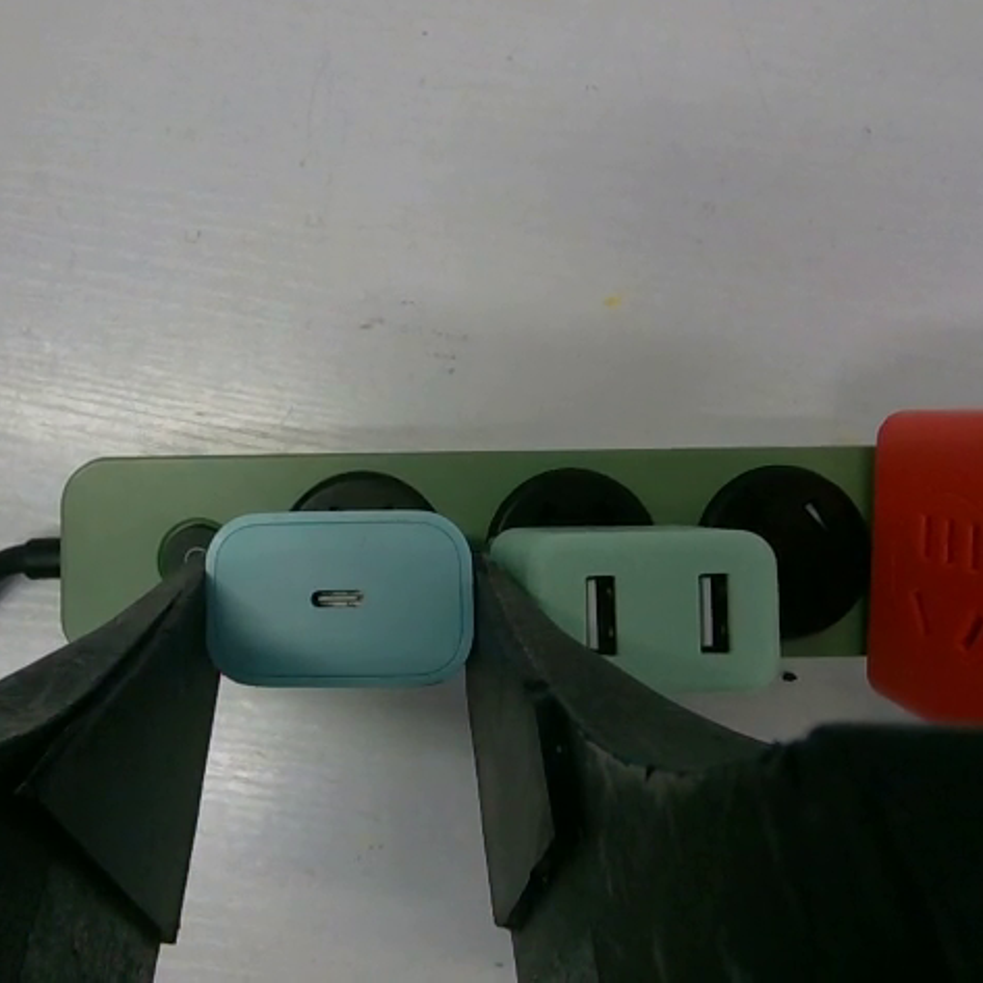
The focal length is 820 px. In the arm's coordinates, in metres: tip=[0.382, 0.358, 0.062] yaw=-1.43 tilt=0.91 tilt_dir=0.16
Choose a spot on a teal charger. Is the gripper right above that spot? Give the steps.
Teal charger: pixel (321, 597)
Where the gripper would land: (343, 581)
Error right in the picture ≈ -0.002 m
Error up in the picture ≈ -0.001 m
Picture right, in the arm's axes = (cos(yaw), sin(yaw)) = (cos(-1.43), sin(-1.43)) = (0.140, -0.990)
Picture up, in the arm's axes = (-sin(yaw), cos(yaw)) = (0.990, 0.140)
Move = error right × picture right + error up × picture up = -0.002 × (0.140, -0.990) + (-0.001) × (0.990, 0.140) = (-0.001, 0.002) m
Goal = tip + move = (0.382, 0.358) + (-0.001, 0.002) = (0.381, 0.360) m
Length of the move = √((-0.001)² + 0.002²) = 0.002 m
Lined up (within 0.02 m)? 0.002 < 0.02, so yes
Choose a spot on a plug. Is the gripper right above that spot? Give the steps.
Plug: pixel (676, 603)
Where the gripper would land: (343, 581)
Error right in the picture ≈ 0.053 m
Error up in the picture ≈ -0.002 m
Picture right, in the arm's axes = (cos(yaw), sin(yaw)) = (cos(-1.43), sin(-1.43)) = (0.140, -0.990)
Picture up, in the arm's axes = (-sin(yaw), cos(yaw)) = (0.990, 0.140)
Move = error right × picture right + error up × picture up = 0.053 × (0.140, -0.990) + (-0.002) × (0.990, 0.140) = (0.005, -0.053) m
Goal = tip + move = (0.382, 0.358) + (0.005, -0.053) = (0.387, 0.305) m
Length of the move = √(0.005² + (-0.053)²) = 0.053 m
Lined up (within 0.02 m)? 0.053 ≥ 0.02, so no
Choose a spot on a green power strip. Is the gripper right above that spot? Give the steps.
Green power strip: pixel (127, 503)
Where the gripper would land: (343, 581)
Error right in the picture ≈ -0.049 m
Error up in the picture ≈ 0.014 m
Picture right, in the arm's axes = (cos(yaw), sin(yaw)) = (cos(-1.43), sin(-1.43)) = (0.140, -0.990)
Picture up, in the arm's axes = (-sin(yaw), cos(yaw)) = (0.990, 0.140)
Move = error right × picture right + error up × picture up = -0.049 × (0.140, -0.990) + 0.014 × (0.990, 0.140) = (0.007, 0.050) m
Goal = tip + move = (0.382, 0.358) + (0.007, 0.050) = (0.389, 0.408) m
Length of the move = √(0.007² + 0.050²) = 0.050 m
Lined up (within 0.02 m)? 0.050 ≥ 0.02, so no
